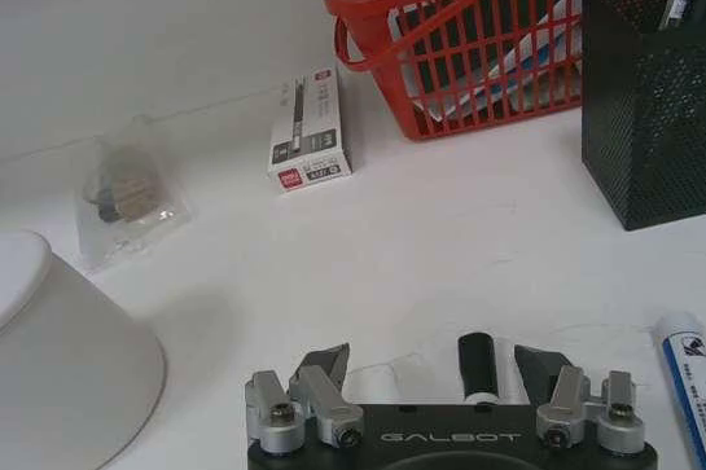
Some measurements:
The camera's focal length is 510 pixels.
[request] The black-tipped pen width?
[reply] I'd say 1.6 cm.
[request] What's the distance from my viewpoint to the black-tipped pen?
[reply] Roughly 22.2 cm.
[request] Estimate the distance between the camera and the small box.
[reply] Looks like 38.9 cm.
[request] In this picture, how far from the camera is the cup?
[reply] Roughly 21.8 cm from the viewpoint.
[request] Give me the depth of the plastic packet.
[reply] Its depth is about 40.7 cm.
